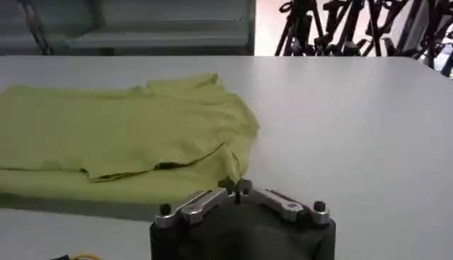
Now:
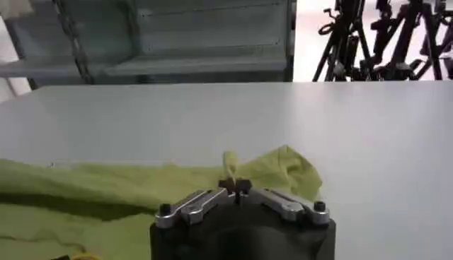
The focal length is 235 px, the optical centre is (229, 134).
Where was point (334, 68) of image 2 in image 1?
[292, 45]
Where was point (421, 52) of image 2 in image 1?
[366, 32]
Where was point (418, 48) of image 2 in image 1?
[364, 28]
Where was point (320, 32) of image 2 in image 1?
[281, 10]
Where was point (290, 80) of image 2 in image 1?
[252, 54]
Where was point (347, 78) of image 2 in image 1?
[303, 54]
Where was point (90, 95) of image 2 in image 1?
[56, 65]
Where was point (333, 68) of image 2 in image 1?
[291, 45]
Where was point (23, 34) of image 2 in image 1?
out of view
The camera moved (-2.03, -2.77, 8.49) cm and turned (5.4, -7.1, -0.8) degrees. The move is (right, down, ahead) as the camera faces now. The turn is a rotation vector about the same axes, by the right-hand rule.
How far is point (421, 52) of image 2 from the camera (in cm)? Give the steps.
Match in image 1: (366, 32)
Lens distortion: small
Corrected for the turn = (366, 32) rotated by (-5.4, 7.1, 0.8) degrees = (403, 52)
Shift in x = 403 - 421 = -18 px
Pixels from centre = 403 - 229 = 174 px
Depth = (focal length * move right - pixels from centre * move ahead) / shift = (235 * (-2.03) - 174 * 8.49) / (-18) = (-477.05 - 1477.26) / (-18) = -1954.31 / (-18) = 108.6 cm
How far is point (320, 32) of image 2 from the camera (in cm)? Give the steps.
Match in image 1: (281, 10)
Lens distortion: small
Corrected for the turn = (281, 10) rotated by (-5.4, 7.1, 0.8) degrees = (311, 34)
Shift in x = 311 - 320 = -9 px, too small to triangulate
Estimated depth ~ 119.1 cm
